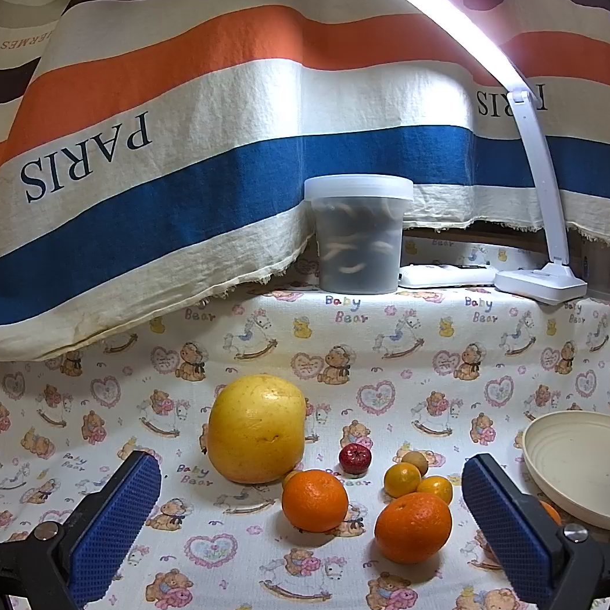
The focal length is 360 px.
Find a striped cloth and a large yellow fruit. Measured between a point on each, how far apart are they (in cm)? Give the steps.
Striped cloth: at (118, 132), depth ≈ 22.4 cm
Large yellow fruit: at (257, 415), depth ≈ 24.6 cm
Offset in the image plane ≈ 25.7 cm
Depth offset = 24.6 − 22.4 = 2.2 cm
Distance = √(offset in the image plane² + depth offset²) = √(25.7² + 2.2²) = 25.8 cm
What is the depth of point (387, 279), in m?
0.317
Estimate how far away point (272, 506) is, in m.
0.254
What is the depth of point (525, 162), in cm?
33.5
